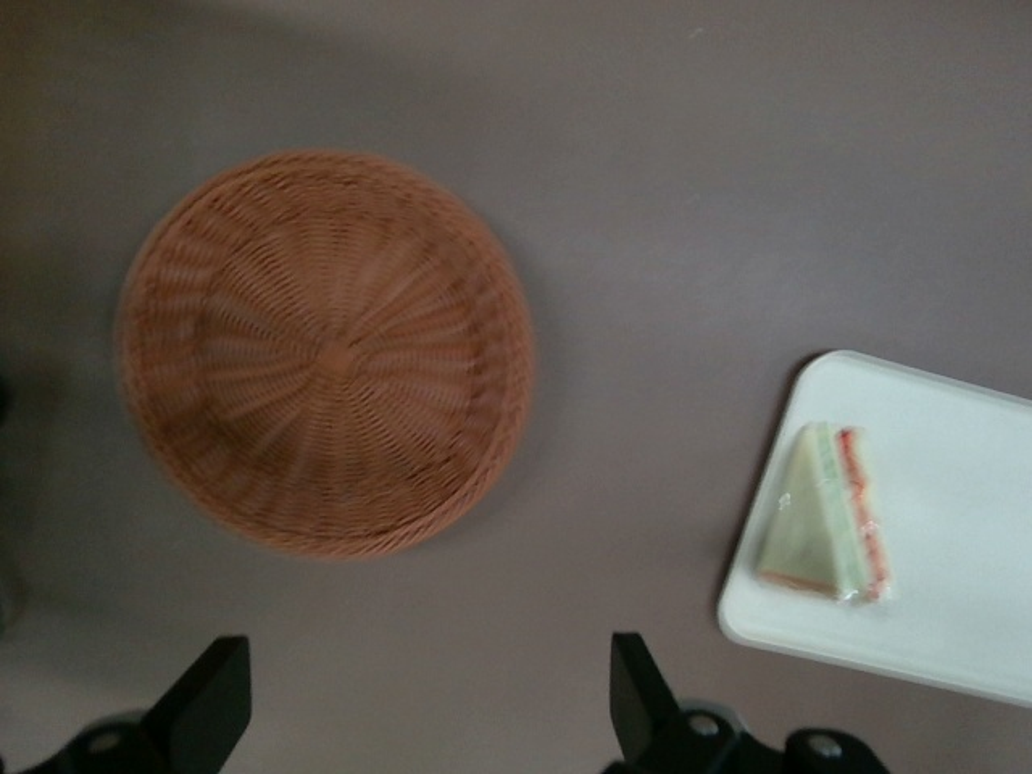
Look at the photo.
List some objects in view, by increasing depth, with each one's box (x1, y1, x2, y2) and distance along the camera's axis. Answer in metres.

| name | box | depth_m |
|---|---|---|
| brown wicker basket | [118, 152, 532, 556] | 0.486 |
| white tray | [719, 352, 1032, 705] | 0.536 |

